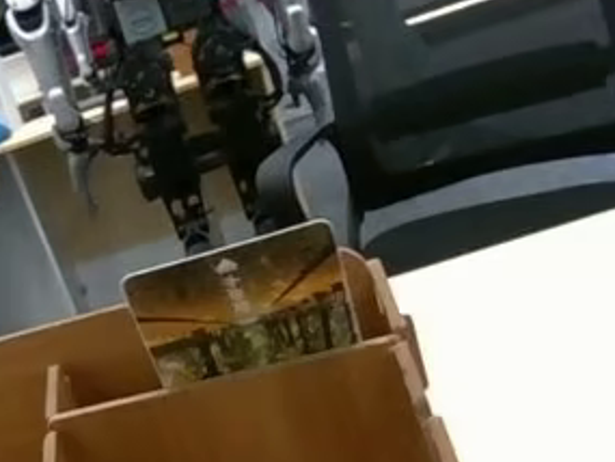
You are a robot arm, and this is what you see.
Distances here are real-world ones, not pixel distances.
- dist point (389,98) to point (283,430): 1.2 meters
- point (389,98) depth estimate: 1.4 meters
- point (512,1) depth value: 1.4 meters
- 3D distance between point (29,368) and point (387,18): 1.2 meters
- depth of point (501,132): 1.4 meters
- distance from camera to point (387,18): 1.4 meters
